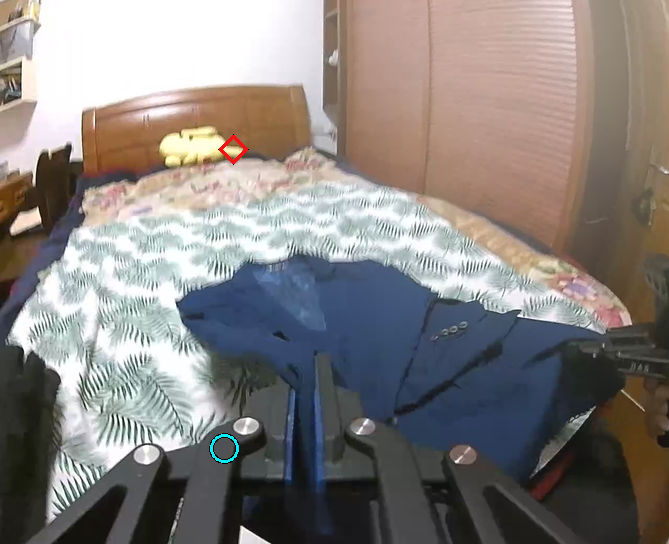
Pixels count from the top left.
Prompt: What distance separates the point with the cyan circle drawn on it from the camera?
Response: 6.3 centimeters

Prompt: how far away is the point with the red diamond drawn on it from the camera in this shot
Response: 161.7 centimeters

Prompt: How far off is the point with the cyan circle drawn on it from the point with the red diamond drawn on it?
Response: 178.6 centimeters

